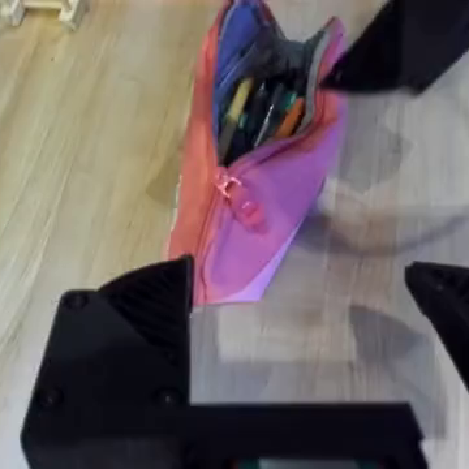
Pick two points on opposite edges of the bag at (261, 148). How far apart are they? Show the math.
Real size ≈ 21.6 cm
Edges: (238, 301), (280, 32)
Apparent size = √((280 - 238)² + (301 - 32)²) = 272 px
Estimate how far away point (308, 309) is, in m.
0.34
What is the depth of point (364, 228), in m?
0.36
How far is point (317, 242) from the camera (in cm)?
36.1
